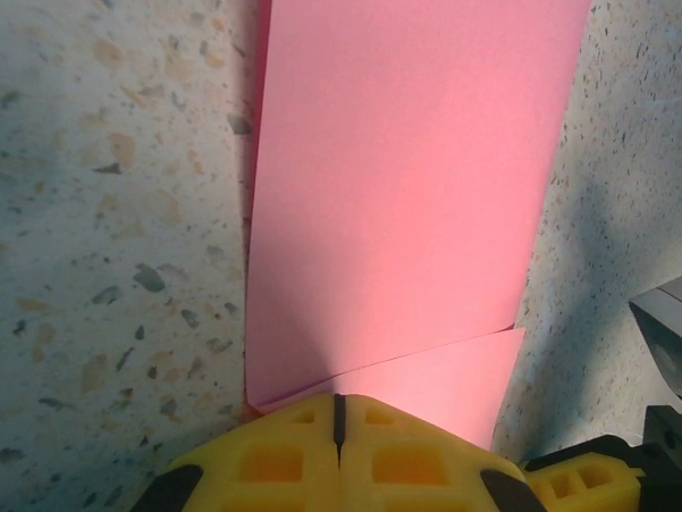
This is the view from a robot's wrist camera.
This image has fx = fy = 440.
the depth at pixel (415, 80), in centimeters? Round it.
About 9 centimeters.
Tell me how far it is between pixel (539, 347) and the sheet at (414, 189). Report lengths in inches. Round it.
About 4 inches.
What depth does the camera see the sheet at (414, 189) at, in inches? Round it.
About 4 inches.
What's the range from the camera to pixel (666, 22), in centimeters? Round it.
About 18 centimeters.
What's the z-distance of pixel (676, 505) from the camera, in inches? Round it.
About 6 inches.
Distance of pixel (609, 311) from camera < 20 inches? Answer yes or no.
Yes.
